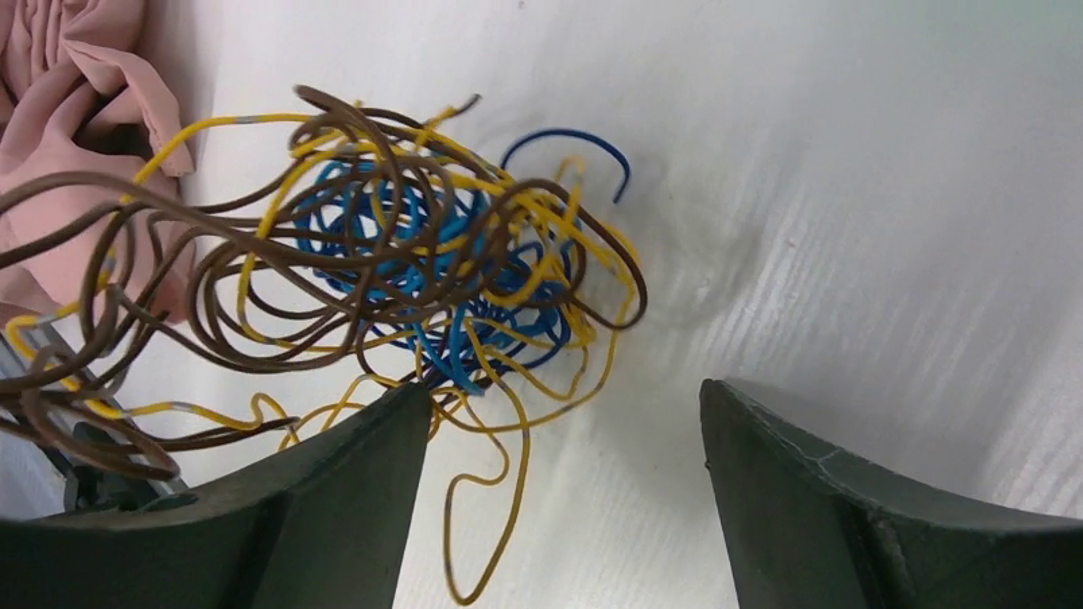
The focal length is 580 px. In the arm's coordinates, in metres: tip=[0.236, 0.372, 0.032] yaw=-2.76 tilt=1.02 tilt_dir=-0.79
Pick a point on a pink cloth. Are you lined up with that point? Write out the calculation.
Pink cloth: at (57, 86)
Where the gripper would land if lowered vertically: (607, 383)
Gap right in the picture ≈ -0.306 m
Gap up in the picture ≈ 0.145 m
Picture right, in the arm's axes = (cos(yaw), sin(yaw)) = (cos(-2.76), sin(-2.76)) = (-0.928, -0.372)
Picture up, in the arm's axes = (-sin(yaw), cos(yaw)) = (0.372, -0.928)
Move = gap right × picture right + gap up × picture up = -0.306 × (-0.928, -0.372) + 0.145 × (0.372, -0.928) = (0.338, -0.021) m
New position = tip + move = (0.236, 0.372) + (0.338, -0.021) = (0.574, 0.351) m
Length of the move = √(0.338² + (-0.021)²) = 0.339 m
Lined up (within 0.02 m)? 0.339 ≥ 0.02, so no
